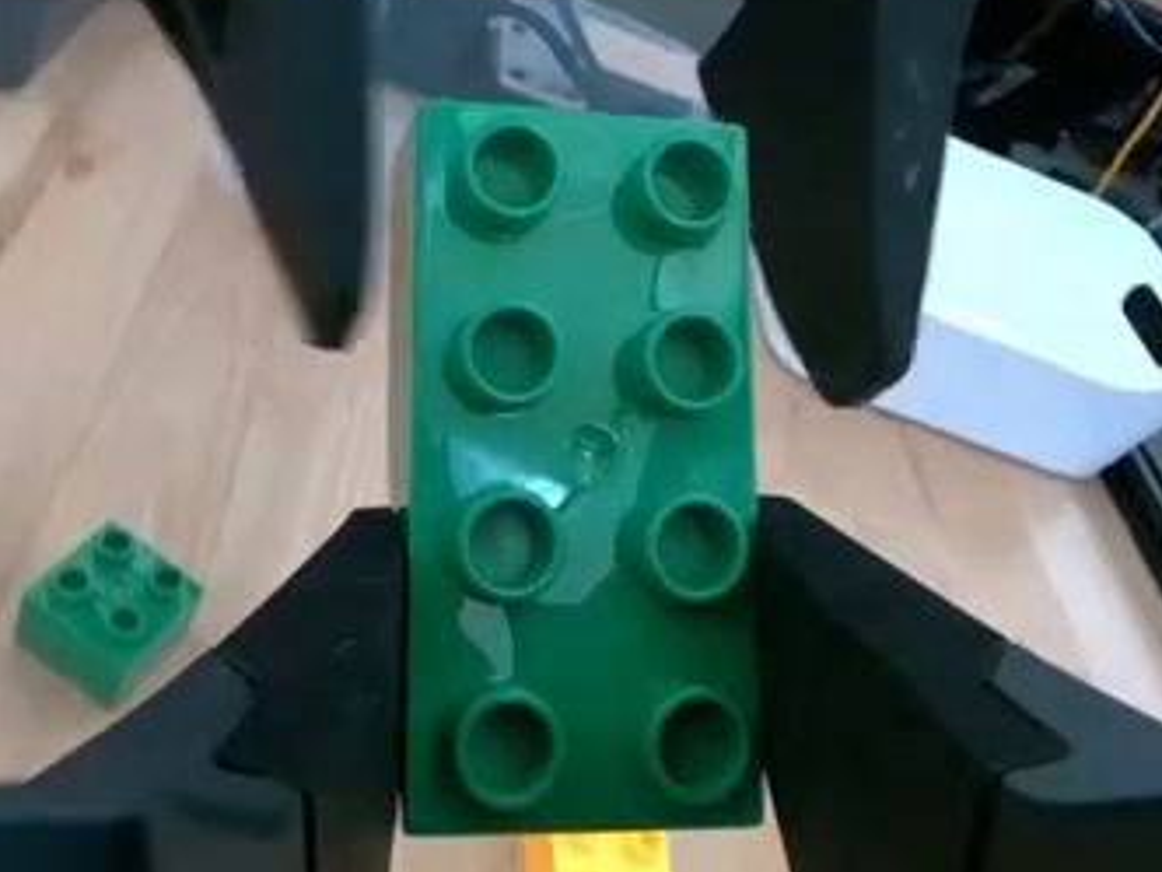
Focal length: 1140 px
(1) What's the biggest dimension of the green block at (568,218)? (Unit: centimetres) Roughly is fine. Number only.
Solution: 6
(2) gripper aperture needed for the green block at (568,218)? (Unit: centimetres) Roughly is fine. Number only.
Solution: 3
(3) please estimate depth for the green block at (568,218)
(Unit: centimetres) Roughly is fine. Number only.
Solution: 10
